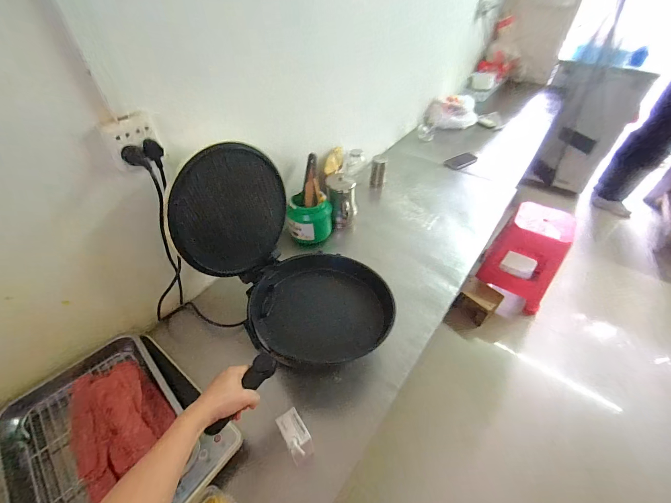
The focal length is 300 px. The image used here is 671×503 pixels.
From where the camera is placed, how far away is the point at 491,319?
1.780 metres

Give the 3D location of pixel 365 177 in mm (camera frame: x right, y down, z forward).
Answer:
(132, -325, 1316)

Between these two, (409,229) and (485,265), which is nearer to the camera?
(409,229)

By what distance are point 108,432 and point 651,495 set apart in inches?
84.48

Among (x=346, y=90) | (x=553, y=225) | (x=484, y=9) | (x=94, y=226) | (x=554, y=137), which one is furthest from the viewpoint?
(x=554, y=137)

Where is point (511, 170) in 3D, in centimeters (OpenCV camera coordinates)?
(81.7, -37.8, 139.4)

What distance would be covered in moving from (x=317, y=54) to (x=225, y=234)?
797 mm

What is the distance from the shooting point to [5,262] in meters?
0.514

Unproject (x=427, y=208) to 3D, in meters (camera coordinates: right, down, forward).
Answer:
(0.356, -0.168, 1.165)

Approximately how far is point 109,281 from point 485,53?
102.48 inches

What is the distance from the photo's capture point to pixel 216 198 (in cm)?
67.8

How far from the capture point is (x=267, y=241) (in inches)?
31.80

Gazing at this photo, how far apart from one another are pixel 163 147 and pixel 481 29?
2079 mm

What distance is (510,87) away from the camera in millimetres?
2318

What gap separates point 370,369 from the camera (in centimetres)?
71.4

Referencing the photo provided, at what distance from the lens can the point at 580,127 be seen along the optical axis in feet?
6.975

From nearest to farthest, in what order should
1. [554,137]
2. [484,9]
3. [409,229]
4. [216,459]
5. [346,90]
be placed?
[216,459] < [409,229] < [346,90] < [484,9] < [554,137]

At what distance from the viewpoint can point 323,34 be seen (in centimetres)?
109.1

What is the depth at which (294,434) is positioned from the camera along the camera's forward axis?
0.530 meters

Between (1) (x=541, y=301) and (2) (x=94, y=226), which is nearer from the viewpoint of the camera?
(2) (x=94, y=226)

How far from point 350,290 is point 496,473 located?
1.571m

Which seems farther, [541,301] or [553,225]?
[541,301]

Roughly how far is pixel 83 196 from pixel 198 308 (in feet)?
1.174
